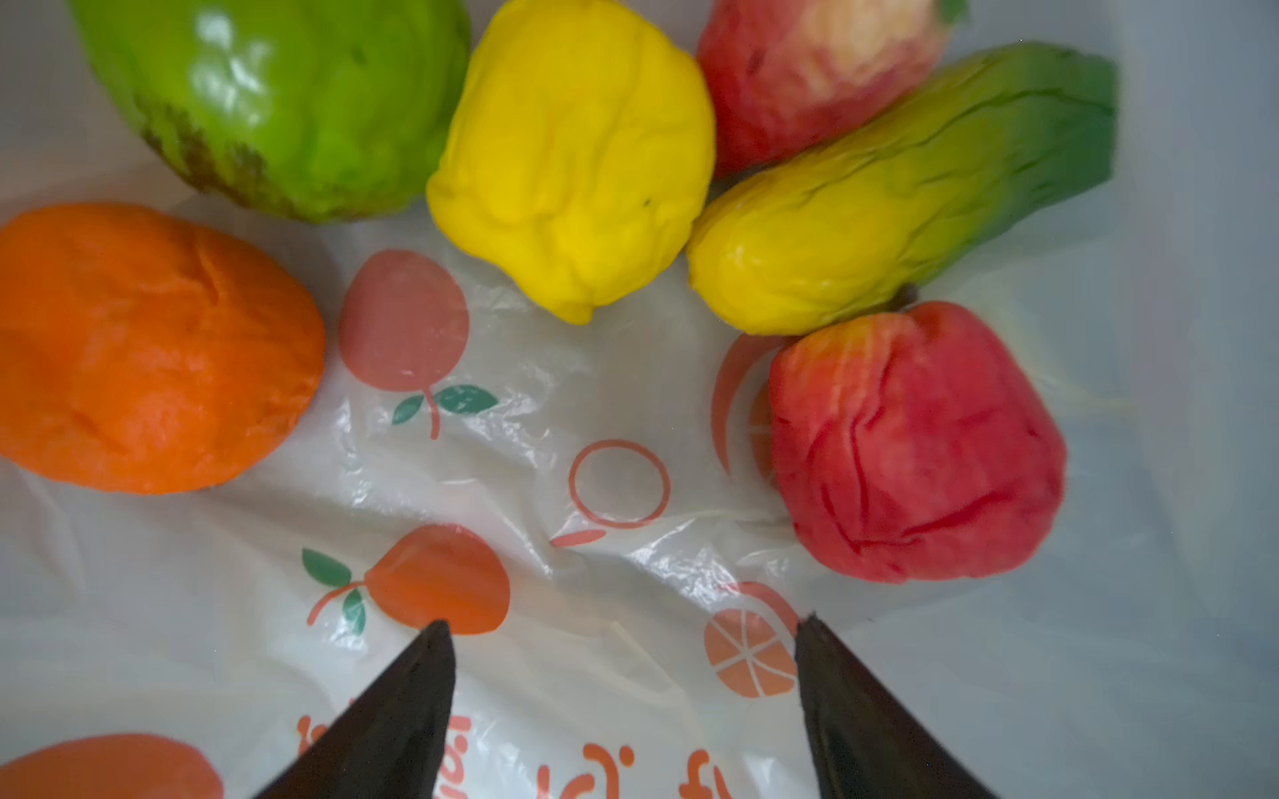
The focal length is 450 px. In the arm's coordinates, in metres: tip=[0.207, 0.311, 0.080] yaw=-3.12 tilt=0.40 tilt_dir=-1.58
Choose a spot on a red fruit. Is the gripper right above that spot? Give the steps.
Red fruit: at (916, 437)
Where the gripper would land: (619, 526)
Error right in the picture ≈ 0.068 m
Error up in the picture ≈ 0.039 m
Picture right, in the arm's axes = (cos(yaw), sin(yaw)) = (cos(-3.12), sin(-3.12)) = (-1.000, -0.022)
Picture up, in the arm's axes = (-sin(yaw), cos(yaw)) = (0.022, -1.000)
Move = error right · picture right + error up · picture up = 0.068 · (-1.000, -0.022) + 0.039 · (0.022, -1.000) = (-0.067, -0.040) m
New position = tip + move = (0.207, 0.311) + (-0.067, -0.040) = (0.140, 0.271) m
Length of the move = √((-0.067)² + (-0.040)²) = 0.078 m
Lined up (within 0.02 m)? 0.078 ≥ 0.02, so no
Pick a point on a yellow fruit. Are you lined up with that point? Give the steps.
Yellow fruit: at (566, 190)
Where the gripper would land: (619, 526)
Error right in the picture ≈ -0.011 m
Error up in the picture ≈ 0.089 m
Picture right, in the arm's axes = (cos(yaw), sin(yaw)) = (cos(-3.12), sin(-3.12)) = (-1.000, -0.022)
Picture up, in the arm's axes = (-sin(yaw), cos(yaw)) = (0.022, -1.000)
Move = error right · picture right + error up · picture up = -0.011 · (-1.000, -0.022) + 0.089 · (0.022, -1.000) = (0.013, -0.089) m
New position = tip + move = (0.207, 0.311) + (0.013, -0.089) = (0.220, 0.222) m
Length of the move = √(0.013² + (-0.089)²) = 0.090 m
Lined up (within 0.02 m)? 0.090 ≥ 0.02, so no
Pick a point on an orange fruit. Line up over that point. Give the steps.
Orange fruit: at (162, 334)
Where the gripper would land: (619, 526)
Error right in the picture ≈ -0.107 m
Error up in the picture ≈ 0.061 m
Picture right, in the arm's axes = (cos(yaw), sin(yaw)) = (cos(-3.12), sin(-3.12)) = (-1.000, -0.022)
Picture up, in the arm's axes = (-sin(yaw), cos(yaw)) = (0.022, -1.000)
Move = error right · picture right + error up · picture up = -0.107 · (-1.000, -0.022) + 0.061 · (0.022, -1.000) = (0.108, -0.059) m
New position = tip + move = (0.207, 0.311) + (0.108, -0.059) = (0.315, 0.252) m
Length of the move = √(0.108² + (-0.059)²) = 0.123 m
Lined up to begin with (within 0.02 m)? 0.123 ≥ 0.02, so no
